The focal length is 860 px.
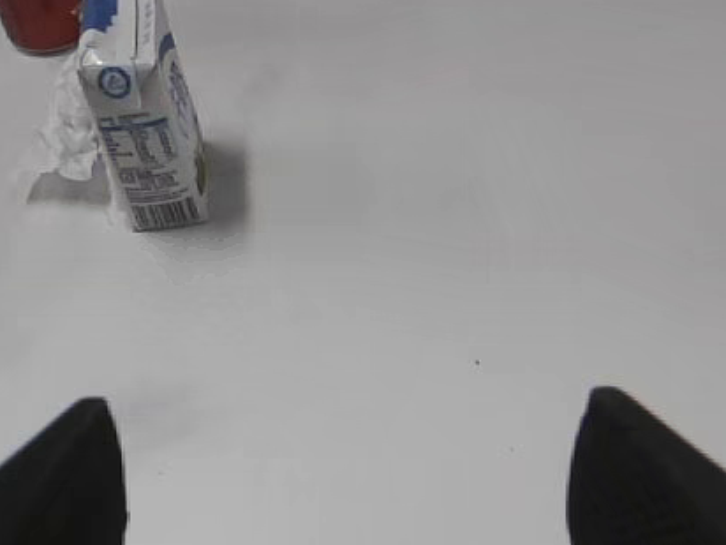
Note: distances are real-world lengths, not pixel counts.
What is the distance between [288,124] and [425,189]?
3.59 inches

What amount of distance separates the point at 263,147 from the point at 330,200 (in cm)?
5.5

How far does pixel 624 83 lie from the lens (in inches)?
19.18

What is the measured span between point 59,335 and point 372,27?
10.44 inches

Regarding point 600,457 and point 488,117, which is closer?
point 600,457

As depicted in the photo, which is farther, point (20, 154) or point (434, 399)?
point (20, 154)

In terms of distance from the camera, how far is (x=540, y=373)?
377 millimetres

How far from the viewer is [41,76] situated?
0.517 m

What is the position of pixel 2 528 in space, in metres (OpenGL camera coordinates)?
(-0.035, -0.025, -0.085)

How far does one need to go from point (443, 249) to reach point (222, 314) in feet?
0.363

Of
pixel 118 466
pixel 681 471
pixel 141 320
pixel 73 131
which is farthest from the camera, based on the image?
pixel 73 131

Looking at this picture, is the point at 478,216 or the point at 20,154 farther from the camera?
the point at 20,154

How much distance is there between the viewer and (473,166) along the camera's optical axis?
45.5cm

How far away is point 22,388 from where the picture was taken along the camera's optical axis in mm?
384

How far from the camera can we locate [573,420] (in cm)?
36.2

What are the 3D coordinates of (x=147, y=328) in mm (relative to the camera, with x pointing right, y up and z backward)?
(-100, -26, -401)

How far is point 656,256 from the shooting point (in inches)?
16.25

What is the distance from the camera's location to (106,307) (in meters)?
0.410

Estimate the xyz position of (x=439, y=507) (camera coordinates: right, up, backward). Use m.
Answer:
(0.030, -0.093, -0.341)

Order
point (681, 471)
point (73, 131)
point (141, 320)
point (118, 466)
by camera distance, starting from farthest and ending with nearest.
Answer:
point (73, 131)
point (141, 320)
point (118, 466)
point (681, 471)

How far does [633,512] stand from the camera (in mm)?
99

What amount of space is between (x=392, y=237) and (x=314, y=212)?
4.3 cm

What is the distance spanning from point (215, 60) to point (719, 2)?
30.4 centimetres
